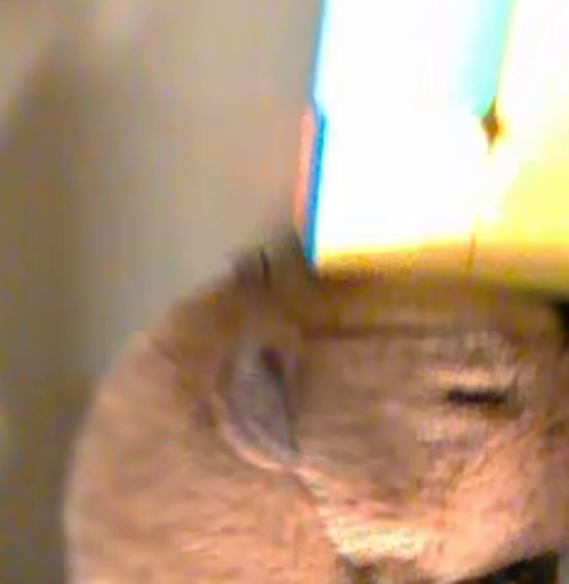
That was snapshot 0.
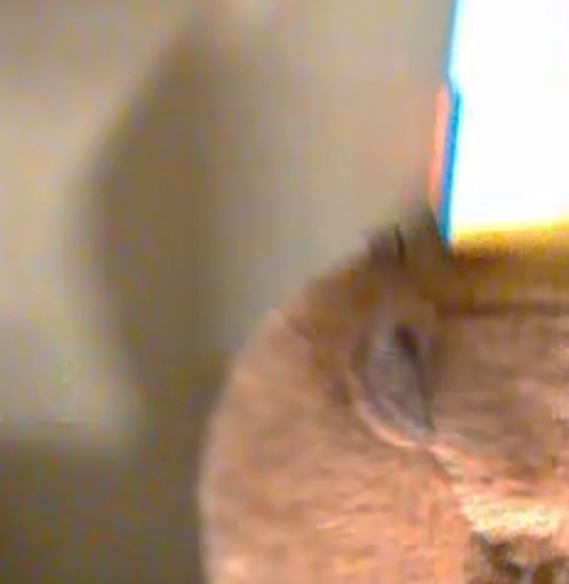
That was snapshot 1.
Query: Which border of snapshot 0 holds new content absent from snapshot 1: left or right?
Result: right
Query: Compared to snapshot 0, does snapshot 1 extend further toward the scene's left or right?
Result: left
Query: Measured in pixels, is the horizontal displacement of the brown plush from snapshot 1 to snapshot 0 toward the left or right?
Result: left
